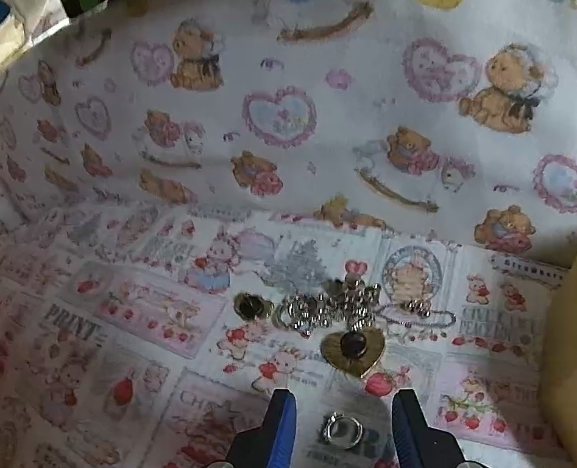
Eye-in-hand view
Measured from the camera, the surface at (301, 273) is 179 millimetres away.
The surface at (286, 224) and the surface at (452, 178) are 91 millimetres apart.
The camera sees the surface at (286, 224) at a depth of 205 millimetres.
